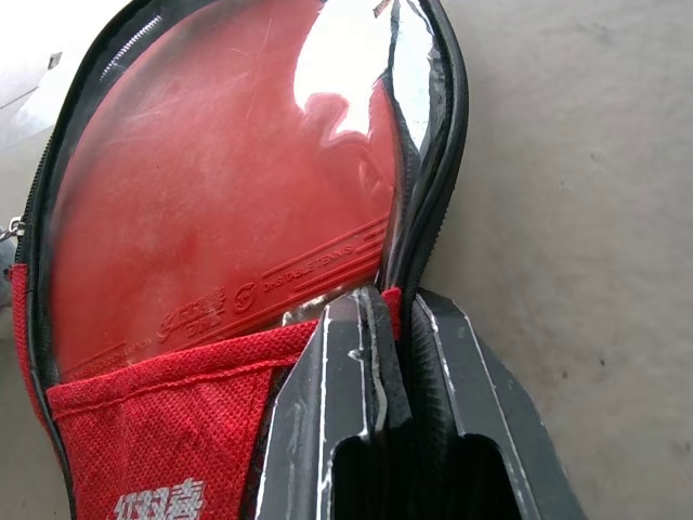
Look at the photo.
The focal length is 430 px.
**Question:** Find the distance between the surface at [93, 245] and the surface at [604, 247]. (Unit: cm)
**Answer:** 15.4 centimetres.

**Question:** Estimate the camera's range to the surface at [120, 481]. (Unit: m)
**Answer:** 0.104 metres.

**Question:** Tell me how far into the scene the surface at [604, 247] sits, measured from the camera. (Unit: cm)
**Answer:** 9.3 centimetres.

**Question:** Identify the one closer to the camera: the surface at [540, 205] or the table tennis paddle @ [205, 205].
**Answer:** The surface at [540, 205].

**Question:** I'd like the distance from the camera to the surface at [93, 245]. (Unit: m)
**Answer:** 0.147 metres.

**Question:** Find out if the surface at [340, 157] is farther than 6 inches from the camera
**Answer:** No.

